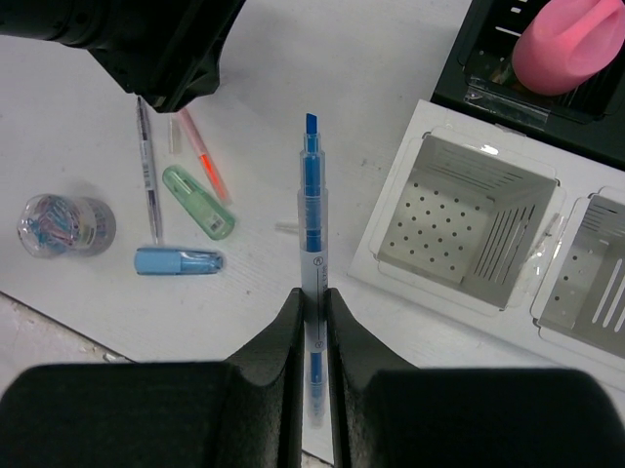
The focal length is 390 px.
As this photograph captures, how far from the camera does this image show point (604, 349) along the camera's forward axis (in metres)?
0.203

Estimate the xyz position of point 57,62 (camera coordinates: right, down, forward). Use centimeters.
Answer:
(-26.6, -17.9, 38.3)

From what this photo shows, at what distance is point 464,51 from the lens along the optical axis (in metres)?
0.205

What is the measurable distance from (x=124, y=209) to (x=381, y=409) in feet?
1.314

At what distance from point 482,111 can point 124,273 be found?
0.346m

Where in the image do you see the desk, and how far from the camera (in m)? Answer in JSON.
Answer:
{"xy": [322, 58], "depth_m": 0.345}

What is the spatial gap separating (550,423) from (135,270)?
40.1 centimetres

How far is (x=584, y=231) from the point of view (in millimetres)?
284

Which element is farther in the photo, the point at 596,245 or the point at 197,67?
the point at 596,245

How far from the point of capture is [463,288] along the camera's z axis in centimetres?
29.5

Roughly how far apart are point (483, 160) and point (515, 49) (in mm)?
62

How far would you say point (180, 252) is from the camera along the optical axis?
0.357 meters

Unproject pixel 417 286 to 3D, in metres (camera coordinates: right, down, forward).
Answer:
(0.053, 0.025, 0.210)

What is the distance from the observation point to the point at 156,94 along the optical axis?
0.250 m

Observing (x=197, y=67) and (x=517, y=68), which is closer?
(x=517, y=68)

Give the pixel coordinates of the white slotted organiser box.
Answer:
[410, 265]

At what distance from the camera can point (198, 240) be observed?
0.366m

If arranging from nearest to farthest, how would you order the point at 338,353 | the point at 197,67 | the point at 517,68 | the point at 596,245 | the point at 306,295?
the point at 338,353, the point at 306,295, the point at 517,68, the point at 197,67, the point at 596,245

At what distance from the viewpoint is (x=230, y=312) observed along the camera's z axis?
364mm

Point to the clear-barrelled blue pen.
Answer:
(312, 210)
